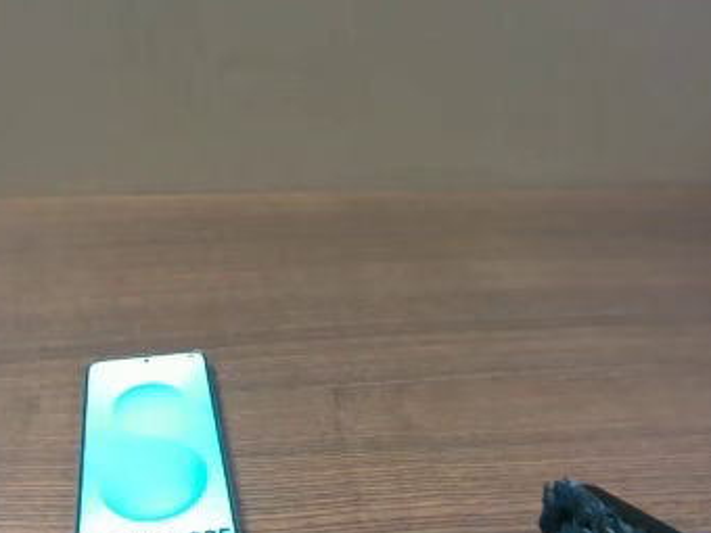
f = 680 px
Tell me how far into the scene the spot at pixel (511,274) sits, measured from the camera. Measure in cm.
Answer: 52.6 cm
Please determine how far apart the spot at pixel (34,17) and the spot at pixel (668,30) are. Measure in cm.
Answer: 53.7 cm
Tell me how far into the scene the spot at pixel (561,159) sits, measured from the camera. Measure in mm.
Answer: 680 mm
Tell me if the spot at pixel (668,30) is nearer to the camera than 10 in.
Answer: no
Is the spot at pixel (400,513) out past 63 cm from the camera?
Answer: no
